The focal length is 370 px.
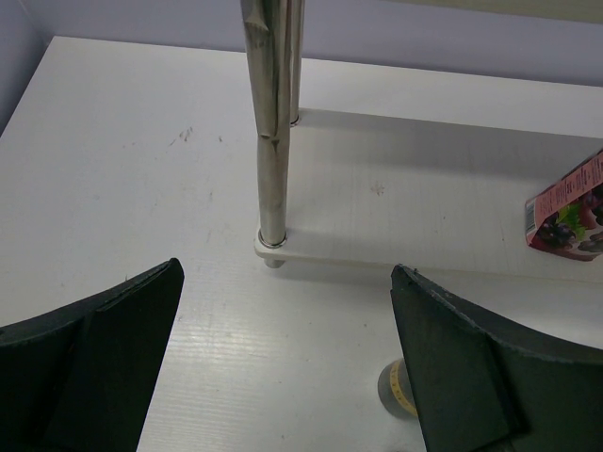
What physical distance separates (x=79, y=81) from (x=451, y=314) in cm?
63.0

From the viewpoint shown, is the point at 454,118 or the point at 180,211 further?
the point at 454,118

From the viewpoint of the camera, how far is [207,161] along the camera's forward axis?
1.622ft

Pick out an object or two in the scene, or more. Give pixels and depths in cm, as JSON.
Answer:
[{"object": "can", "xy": [394, 387], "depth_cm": 32.5}]

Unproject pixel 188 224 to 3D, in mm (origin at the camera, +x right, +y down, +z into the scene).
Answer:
(-137, -5, 454)

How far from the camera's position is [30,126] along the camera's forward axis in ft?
1.660

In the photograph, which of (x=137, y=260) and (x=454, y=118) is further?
(x=454, y=118)

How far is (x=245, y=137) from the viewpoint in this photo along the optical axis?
0.513 meters

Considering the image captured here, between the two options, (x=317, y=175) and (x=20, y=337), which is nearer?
(x=20, y=337)

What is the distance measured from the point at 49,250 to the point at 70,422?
0.429m

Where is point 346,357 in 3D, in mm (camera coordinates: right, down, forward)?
(50, 139, 398)

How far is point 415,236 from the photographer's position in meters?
0.392

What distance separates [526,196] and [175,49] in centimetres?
54.4

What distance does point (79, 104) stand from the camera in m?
0.526

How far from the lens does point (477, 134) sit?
45.5cm

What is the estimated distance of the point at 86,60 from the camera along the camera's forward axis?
56.2 cm

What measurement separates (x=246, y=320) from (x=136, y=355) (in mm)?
305

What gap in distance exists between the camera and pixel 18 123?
1.663 feet
